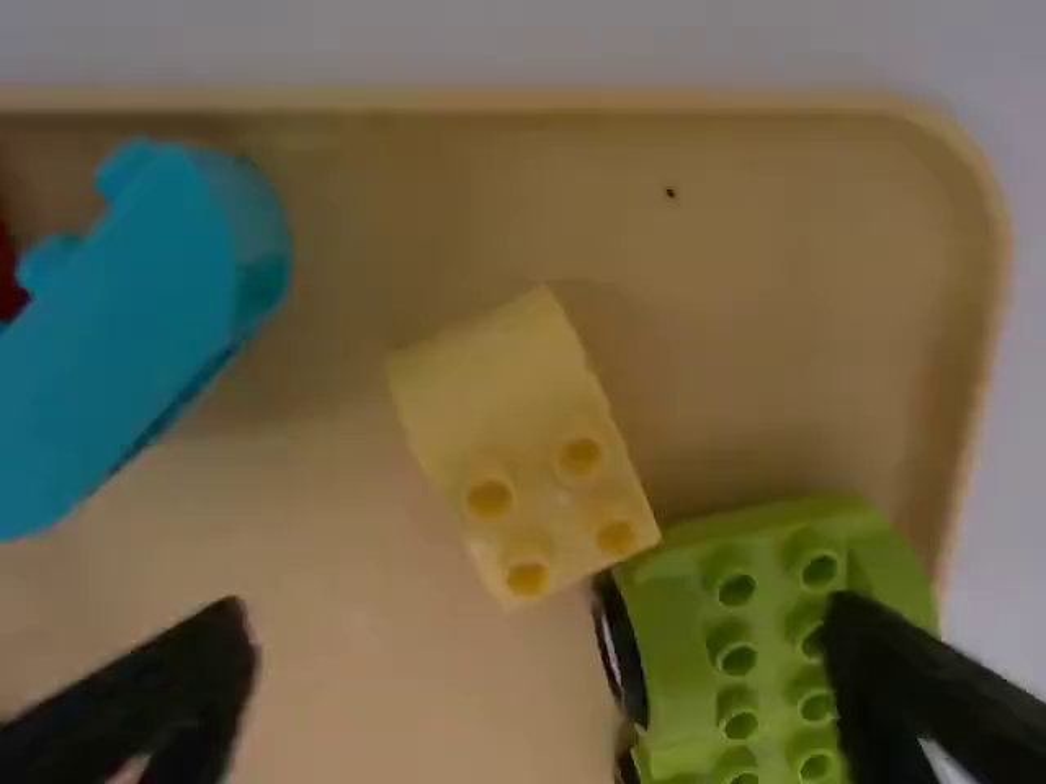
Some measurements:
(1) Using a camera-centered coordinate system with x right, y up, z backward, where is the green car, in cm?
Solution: [3.3, -4.2, -12.1]
